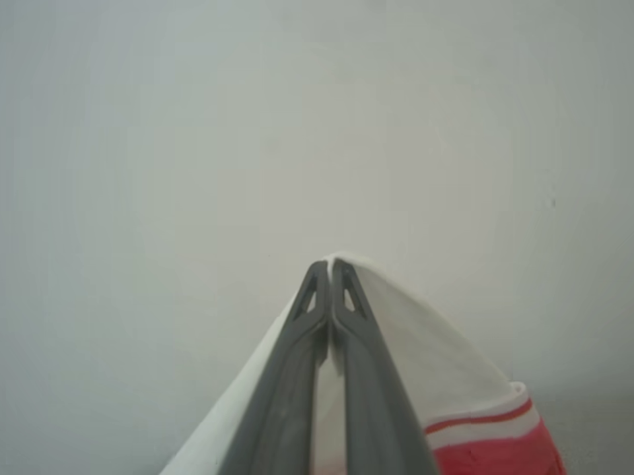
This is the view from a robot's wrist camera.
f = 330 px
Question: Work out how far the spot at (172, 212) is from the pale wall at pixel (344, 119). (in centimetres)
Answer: 33.2 cm

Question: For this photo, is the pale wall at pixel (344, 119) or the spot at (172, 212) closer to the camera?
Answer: the pale wall at pixel (344, 119)

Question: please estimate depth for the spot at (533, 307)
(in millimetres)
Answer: 430 mm

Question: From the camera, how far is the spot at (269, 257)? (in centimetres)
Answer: 53.3 cm

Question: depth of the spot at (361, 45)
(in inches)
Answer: 15.6 in

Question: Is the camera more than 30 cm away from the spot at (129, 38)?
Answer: yes

